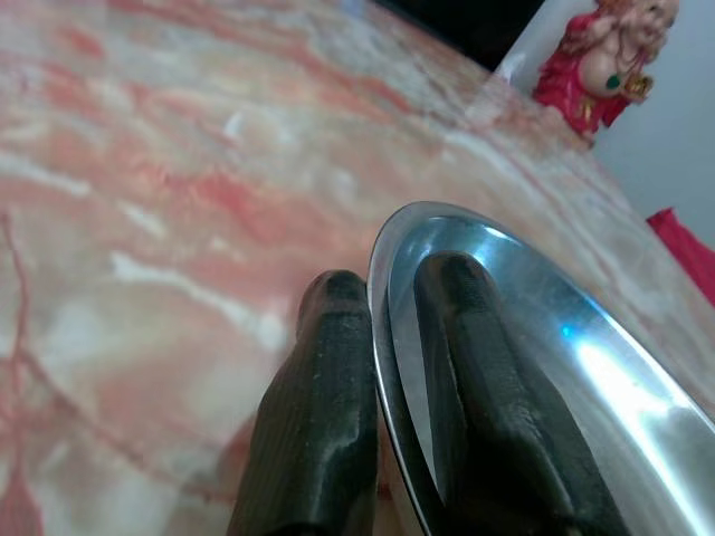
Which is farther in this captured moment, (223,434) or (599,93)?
(599,93)

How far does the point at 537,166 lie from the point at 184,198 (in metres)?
0.436

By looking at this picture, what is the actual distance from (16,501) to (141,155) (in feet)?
0.488

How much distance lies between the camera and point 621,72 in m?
1.237

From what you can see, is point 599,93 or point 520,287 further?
point 599,93

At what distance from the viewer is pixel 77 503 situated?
112 millimetres

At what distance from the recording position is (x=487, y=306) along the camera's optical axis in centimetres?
7.7

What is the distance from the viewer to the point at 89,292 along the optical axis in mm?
150

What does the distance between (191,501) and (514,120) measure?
2.059 feet

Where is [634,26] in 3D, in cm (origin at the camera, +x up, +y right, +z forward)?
(64.7, 73.1, 118.8)

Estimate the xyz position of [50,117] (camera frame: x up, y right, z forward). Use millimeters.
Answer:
(66, -137, 196)

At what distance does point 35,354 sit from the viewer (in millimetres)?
130

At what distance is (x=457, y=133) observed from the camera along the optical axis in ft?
1.492

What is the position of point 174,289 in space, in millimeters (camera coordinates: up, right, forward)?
(-8, -69, 167)

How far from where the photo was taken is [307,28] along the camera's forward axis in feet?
1.494

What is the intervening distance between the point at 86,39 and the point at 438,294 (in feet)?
0.889

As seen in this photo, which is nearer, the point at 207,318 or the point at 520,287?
the point at 207,318

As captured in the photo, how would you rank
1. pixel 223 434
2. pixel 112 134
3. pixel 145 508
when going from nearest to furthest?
1. pixel 145 508
2. pixel 223 434
3. pixel 112 134

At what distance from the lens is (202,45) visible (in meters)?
0.315

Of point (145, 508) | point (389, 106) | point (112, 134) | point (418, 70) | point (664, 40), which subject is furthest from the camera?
point (664, 40)

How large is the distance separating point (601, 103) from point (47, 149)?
4.833ft

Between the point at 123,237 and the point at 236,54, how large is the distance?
0.705 ft

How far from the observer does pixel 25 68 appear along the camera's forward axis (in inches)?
8.27
